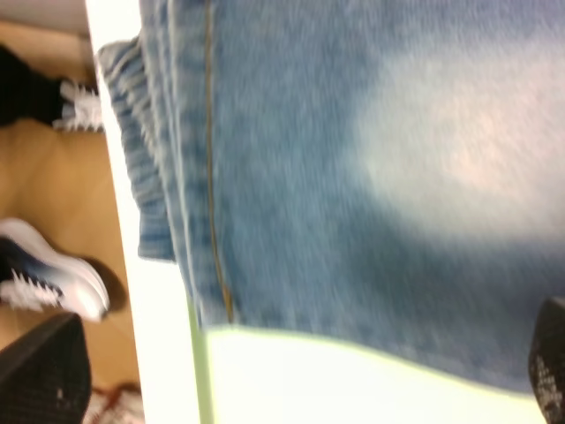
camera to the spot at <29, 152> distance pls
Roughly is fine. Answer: Somewhere near 117 centimeters.
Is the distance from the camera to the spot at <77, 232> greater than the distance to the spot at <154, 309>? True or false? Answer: true
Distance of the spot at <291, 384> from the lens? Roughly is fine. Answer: It's about 29 centimeters away.
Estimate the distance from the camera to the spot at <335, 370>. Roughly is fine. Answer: 29 centimeters from the camera.
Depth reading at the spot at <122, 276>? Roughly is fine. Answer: The camera is 115 centimeters from the spot at <122, 276>.
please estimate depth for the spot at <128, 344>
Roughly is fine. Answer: The depth is 117 centimeters.
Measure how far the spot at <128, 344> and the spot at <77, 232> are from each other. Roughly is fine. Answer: The distance is about 27 centimeters.
